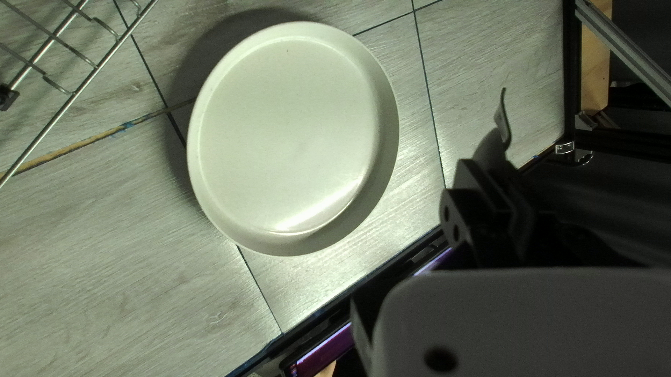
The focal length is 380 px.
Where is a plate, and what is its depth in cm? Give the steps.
Location: (286, 139)
Edge pixels: (258, 252), (328, 25)
Span in the image = √((328 − 258)² + (252 − 25)²) = 238 px
Actual span ≈ 25.1 cm
Distance = focal length × actual span / span in the image = 380 × 25.1 / 238 = 40.1 cm
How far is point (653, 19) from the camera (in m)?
0.836
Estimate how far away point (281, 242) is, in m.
0.440
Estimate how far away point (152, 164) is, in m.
0.349
